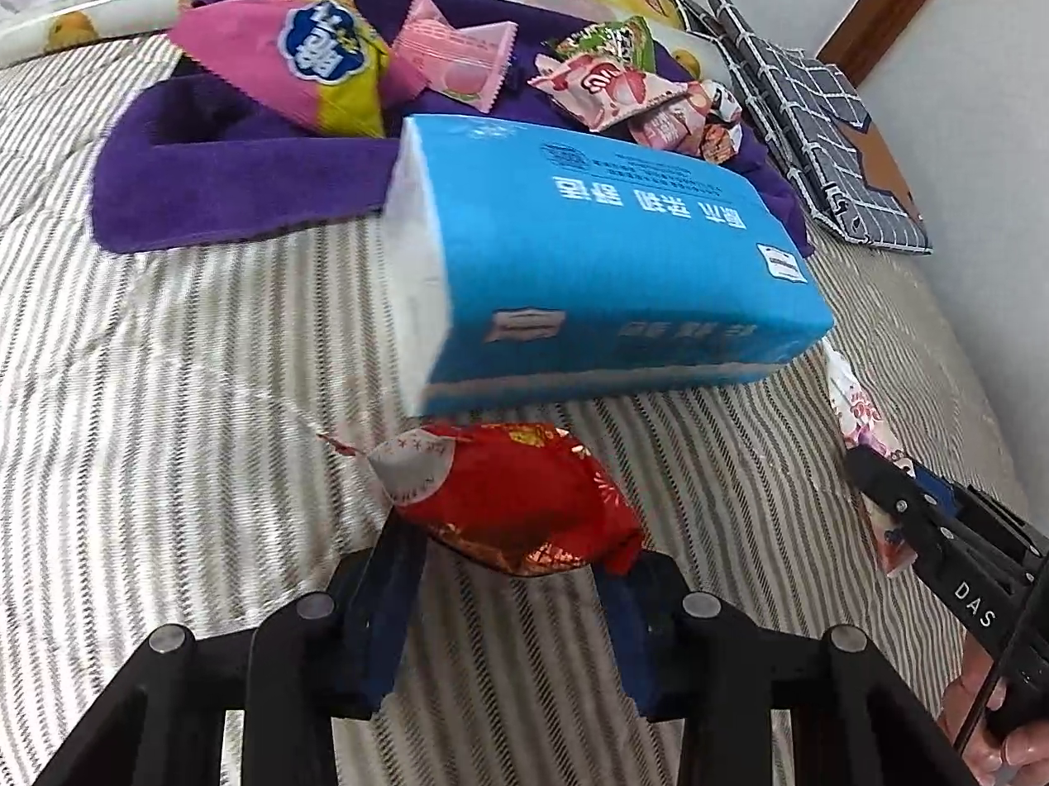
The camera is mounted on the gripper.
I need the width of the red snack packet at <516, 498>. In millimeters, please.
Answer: About 27 millimeters
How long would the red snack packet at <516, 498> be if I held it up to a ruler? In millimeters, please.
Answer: About 44 millimeters
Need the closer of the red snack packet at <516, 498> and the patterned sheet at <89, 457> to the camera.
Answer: The red snack packet
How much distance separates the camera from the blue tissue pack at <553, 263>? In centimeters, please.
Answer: About 12.5 centimeters
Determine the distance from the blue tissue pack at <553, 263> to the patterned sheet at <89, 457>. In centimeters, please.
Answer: About 14.8 centimeters
